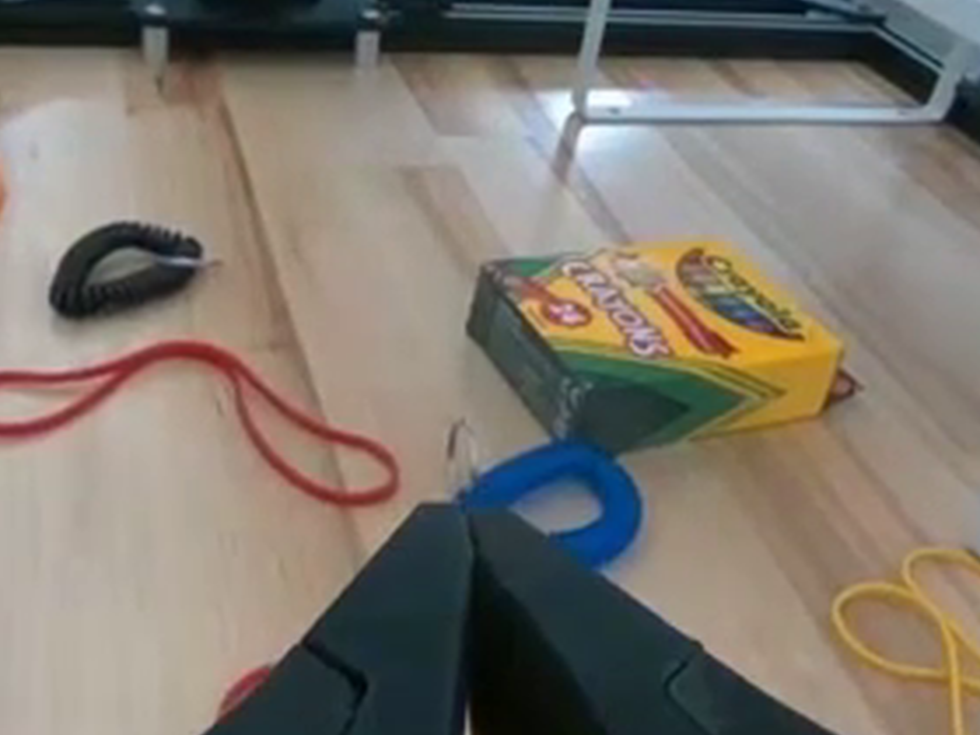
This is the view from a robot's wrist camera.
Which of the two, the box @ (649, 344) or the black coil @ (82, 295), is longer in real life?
the box

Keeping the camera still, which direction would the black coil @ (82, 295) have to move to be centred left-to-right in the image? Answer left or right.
right

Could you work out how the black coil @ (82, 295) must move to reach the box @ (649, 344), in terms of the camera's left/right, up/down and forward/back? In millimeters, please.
180 millimeters right, 16 millimeters down and 27 millimeters back

